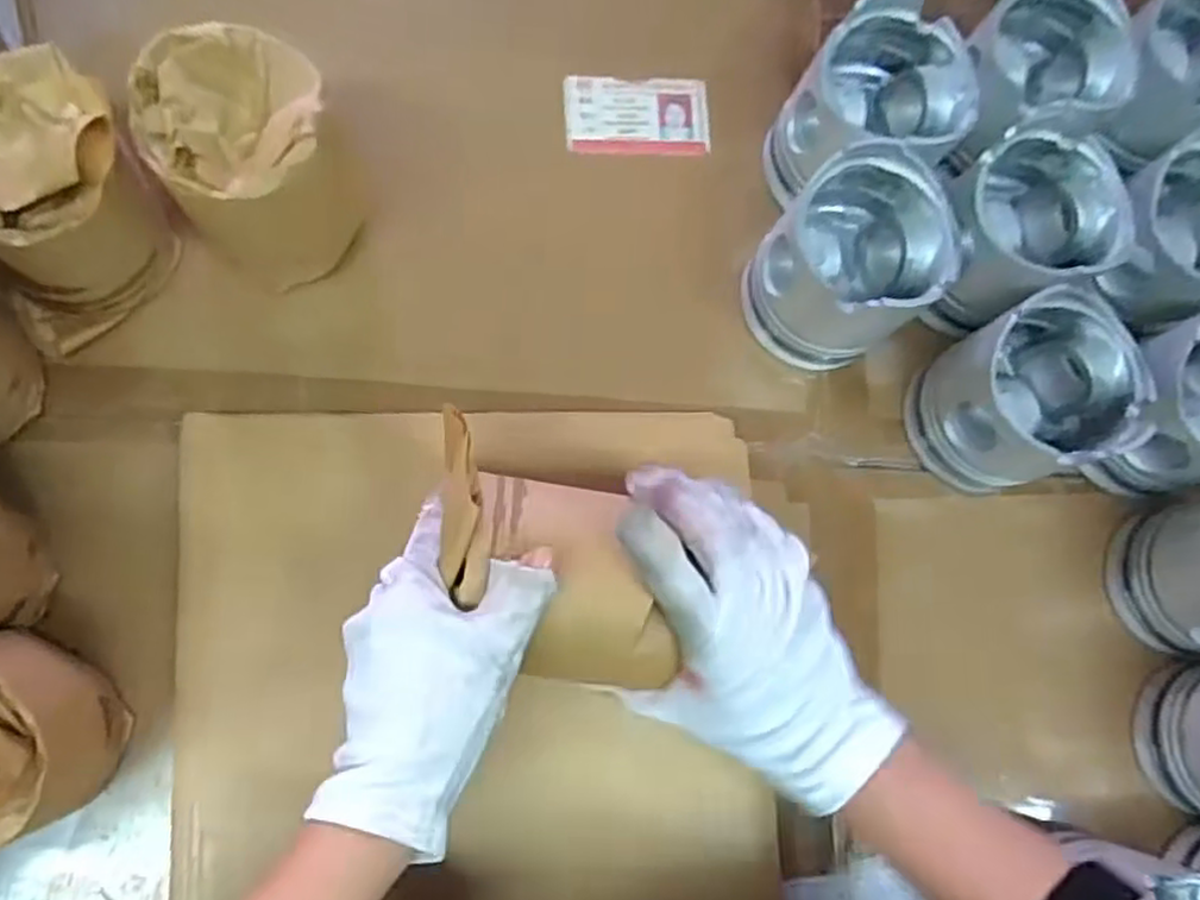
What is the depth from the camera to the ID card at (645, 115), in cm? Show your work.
Edges: (564, 114), (708, 117)
Physical size across the line of sight ≈ 9.2 cm
Size in the image = √((708 − 564)² + (117 − 114)²) = 144 px
Focal length ≈ 800 px
Depth = focal length × physical size ÷ size in the image = 800 × 9.2 ÷ 144 = 51.1 cm
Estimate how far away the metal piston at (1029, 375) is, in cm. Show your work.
Edges: (914, 454), (1136, 343)
Physical size across the line of sight ≈ 14.1 cm
Size in the image = √((1136 − 914)² + (454 − 343)²) = 248 px
Depth = focal length × physical size ÷ size in the image = 800 × 14.1 ÷ 248 = 45.5 cm
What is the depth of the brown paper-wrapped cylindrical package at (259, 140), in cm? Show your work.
Edges: (194, 23), (290, 289)
Physical size across the line of sight ≈ 14.9 cm
Size in the image = √((290 − 194)² + (289 − 23)²) = 283 px
Depth = focal length × physical size ÷ size in the image = 800 × 14.9 ÷ 283 = 42.1 cm
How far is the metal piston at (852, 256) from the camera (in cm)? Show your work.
Edges: (931, 169), (776, 358)
Physical size across the line of sight ≈ 14.1 cm
Size in the image = √((931 − 776)² + (358 − 169)²) = 244 px
Depth = focal length × physical size ÷ size in the image = 800 × 14.1 ÷ 244 = 46.2 cm
